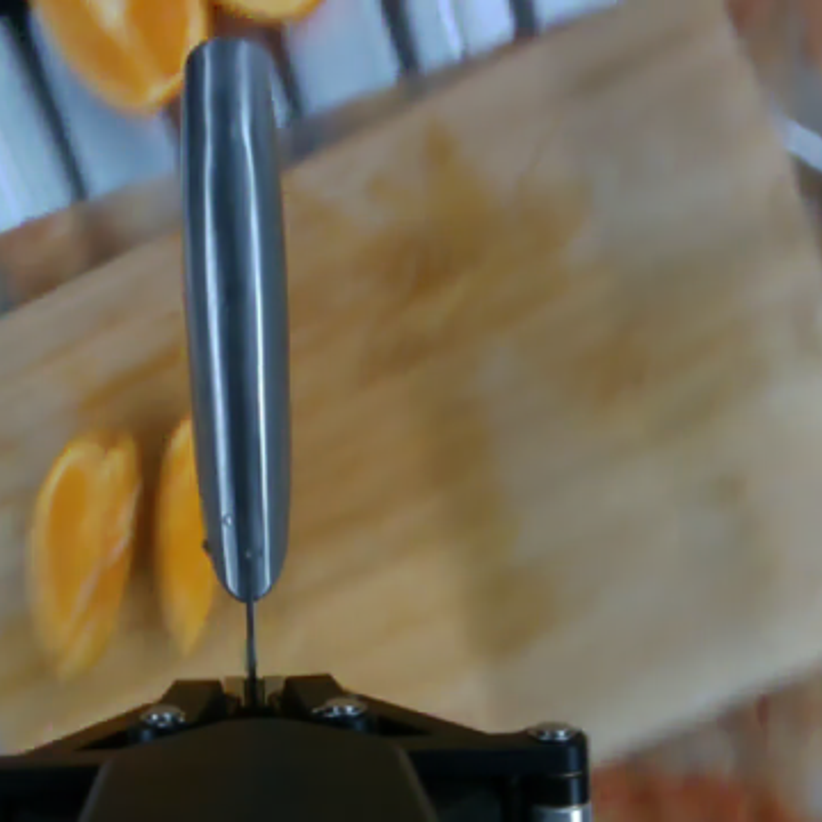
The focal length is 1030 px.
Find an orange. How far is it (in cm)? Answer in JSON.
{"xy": [83, 524], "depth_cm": 33.4}
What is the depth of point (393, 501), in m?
0.355
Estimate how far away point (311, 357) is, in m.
0.348
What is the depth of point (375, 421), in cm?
35.0
